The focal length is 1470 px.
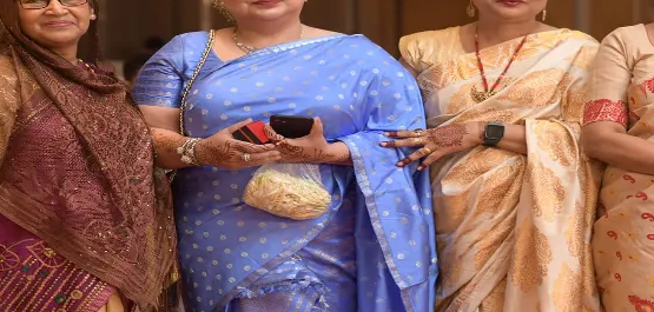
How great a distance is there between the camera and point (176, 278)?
10.6 ft

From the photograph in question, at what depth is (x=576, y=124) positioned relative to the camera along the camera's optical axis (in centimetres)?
334

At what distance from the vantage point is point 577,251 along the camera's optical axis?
128 inches

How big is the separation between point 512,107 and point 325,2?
233 inches

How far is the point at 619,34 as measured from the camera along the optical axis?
332 centimetres

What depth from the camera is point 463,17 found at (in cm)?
942

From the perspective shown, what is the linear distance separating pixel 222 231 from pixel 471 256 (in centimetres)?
56

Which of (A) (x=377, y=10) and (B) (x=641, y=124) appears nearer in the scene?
(B) (x=641, y=124)

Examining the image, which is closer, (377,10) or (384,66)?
(384,66)

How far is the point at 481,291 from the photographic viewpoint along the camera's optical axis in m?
3.29

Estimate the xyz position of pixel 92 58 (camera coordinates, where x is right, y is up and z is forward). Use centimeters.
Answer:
(-51, 21, 320)

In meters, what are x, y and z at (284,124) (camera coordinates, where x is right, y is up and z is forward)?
(-0.09, 0.07, 3.10)

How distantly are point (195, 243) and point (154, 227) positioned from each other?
15 centimetres

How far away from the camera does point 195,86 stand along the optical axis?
3.22 m

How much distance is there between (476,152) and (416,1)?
6.10 meters

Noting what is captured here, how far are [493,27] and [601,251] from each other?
564 mm

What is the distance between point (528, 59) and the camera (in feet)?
10.9

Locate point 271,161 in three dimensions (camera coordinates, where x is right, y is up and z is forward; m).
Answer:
(-0.12, -0.01, 3.10)

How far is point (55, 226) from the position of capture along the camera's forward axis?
9.61ft

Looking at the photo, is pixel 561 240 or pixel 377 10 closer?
pixel 561 240

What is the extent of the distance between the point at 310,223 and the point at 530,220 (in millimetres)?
483
